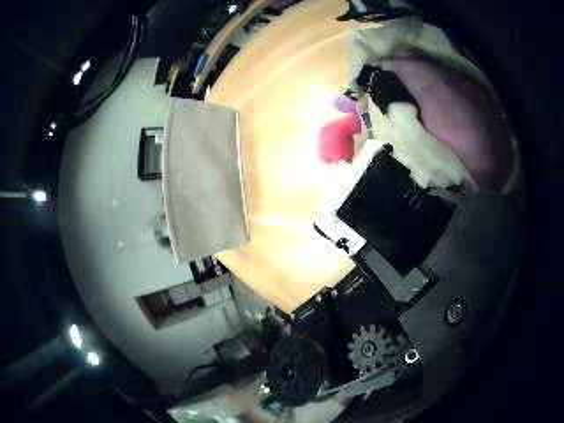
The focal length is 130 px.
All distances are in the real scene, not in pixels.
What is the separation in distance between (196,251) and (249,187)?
163 millimetres

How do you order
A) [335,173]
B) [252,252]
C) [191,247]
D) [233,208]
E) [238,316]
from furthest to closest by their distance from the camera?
[238,316] → [252,252] → [233,208] → [191,247] → [335,173]

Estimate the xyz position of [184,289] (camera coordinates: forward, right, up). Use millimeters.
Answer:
(1953, -1869, -1600)

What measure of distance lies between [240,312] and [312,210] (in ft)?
13.37

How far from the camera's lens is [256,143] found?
0.24 m

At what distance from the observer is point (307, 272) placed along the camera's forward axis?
0.19 meters

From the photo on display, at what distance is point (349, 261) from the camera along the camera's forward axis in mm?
142

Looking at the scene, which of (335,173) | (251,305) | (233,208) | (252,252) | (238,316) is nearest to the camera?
(335,173)

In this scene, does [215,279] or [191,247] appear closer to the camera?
[191,247]

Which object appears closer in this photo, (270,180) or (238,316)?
(270,180)

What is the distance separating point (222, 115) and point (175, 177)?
0.17 meters

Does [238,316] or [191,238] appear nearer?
[191,238]

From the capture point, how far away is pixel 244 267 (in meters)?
0.35

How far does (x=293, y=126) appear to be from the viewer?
173mm

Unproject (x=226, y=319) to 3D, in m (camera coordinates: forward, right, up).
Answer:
(2.585, -1.372, -2.856)

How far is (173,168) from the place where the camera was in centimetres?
18.5

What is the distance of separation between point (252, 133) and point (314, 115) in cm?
14.1

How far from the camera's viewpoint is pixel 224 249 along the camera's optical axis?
256 millimetres

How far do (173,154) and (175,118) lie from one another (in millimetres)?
74

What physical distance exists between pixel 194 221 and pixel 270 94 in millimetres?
266

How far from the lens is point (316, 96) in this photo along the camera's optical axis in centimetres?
13.8

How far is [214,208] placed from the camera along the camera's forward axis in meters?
0.24

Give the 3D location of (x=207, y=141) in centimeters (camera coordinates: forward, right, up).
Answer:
(22.5, -14.4, 12.9)
